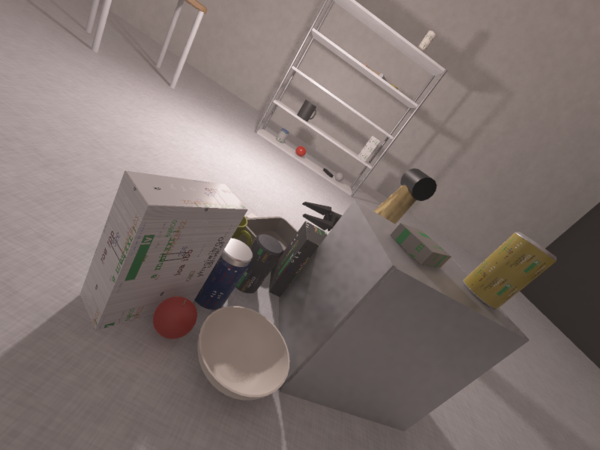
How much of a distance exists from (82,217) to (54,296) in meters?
0.189

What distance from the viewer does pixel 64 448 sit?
0.928ft

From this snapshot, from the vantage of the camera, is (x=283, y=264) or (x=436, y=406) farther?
(x=283, y=264)

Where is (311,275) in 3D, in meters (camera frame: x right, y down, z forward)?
(0.023, 0.101, 0.561)

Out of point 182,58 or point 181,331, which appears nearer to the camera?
point 181,331

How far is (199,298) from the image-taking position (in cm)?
50.5

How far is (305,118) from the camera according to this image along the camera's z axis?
6.291 feet

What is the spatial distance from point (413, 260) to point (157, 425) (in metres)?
0.407

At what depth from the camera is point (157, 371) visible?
388 millimetres

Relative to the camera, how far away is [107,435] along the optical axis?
1.011 ft

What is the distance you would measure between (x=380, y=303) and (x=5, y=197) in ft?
2.060

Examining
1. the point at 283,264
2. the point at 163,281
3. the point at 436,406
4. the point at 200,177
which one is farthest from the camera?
the point at 200,177

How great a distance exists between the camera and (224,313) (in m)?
0.479

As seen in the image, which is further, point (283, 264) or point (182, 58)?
point (182, 58)

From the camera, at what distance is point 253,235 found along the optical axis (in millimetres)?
709

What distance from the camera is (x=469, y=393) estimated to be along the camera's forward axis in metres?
0.796

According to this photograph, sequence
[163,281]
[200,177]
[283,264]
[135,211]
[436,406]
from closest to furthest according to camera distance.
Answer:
[135,211]
[163,281]
[436,406]
[283,264]
[200,177]

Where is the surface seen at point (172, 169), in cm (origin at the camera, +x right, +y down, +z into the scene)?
(-39.4, -17.3, 87.2)

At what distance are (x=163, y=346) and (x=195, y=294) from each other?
0.098 metres

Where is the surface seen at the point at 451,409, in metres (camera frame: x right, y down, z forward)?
(0.370, 0.453, 0.688)

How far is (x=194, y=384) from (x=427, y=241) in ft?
1.382

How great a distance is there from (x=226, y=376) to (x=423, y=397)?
0.347 meters

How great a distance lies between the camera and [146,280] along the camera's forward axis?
385 millimetres
